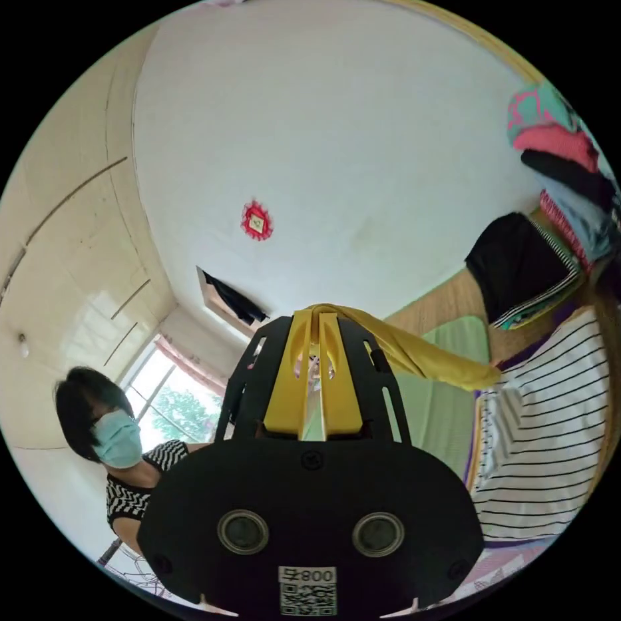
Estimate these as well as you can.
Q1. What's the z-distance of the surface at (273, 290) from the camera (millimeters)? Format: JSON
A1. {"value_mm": 1415}

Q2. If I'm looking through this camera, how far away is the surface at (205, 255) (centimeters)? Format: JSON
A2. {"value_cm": 149.3}

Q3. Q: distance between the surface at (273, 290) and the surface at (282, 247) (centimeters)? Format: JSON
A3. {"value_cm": 42.9}

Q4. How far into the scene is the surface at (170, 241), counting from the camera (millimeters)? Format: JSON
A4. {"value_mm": 1613}

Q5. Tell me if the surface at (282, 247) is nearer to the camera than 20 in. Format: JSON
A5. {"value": false}

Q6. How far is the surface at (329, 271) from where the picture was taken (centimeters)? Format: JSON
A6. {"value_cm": 104.8}

